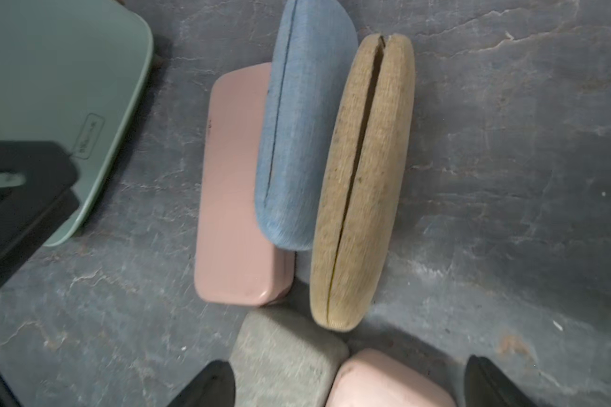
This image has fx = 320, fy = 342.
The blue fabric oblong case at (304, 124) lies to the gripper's left.
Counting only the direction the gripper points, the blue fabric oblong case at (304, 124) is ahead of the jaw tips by one hundred fourteen millimetres.
